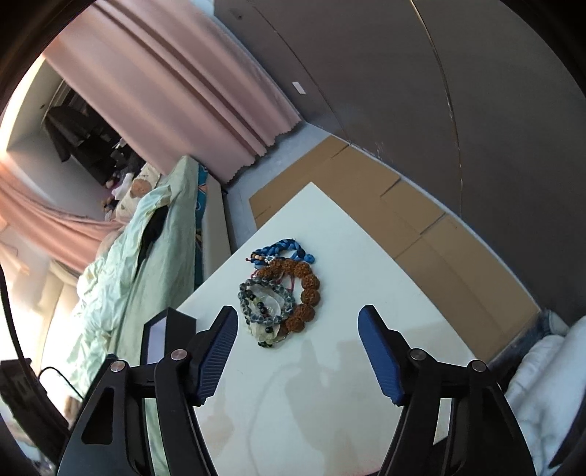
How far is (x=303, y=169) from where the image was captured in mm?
1226

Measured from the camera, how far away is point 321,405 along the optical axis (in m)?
0.179

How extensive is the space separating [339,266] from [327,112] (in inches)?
42.87

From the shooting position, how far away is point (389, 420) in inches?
5.46

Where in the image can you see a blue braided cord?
[283, 246]

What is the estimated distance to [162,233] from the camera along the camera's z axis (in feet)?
2.514

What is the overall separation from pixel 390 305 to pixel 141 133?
1778 millimetres

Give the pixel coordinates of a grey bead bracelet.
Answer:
(266, 298)

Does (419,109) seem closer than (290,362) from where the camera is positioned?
No

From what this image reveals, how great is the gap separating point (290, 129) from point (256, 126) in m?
0.262

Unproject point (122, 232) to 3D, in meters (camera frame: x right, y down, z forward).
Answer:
(-1.405, -0.161, 1.420)

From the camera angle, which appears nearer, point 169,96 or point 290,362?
point 290,362

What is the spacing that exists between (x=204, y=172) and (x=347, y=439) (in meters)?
1.601

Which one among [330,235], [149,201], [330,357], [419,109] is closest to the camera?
[330,357]

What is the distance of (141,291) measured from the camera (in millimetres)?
606

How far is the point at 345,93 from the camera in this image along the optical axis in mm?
689

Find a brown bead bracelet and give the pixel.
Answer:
[308,289]

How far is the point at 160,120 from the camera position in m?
1.141

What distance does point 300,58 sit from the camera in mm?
698

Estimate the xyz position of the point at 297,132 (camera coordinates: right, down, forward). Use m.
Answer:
(0.012, -0.907, 1.546)
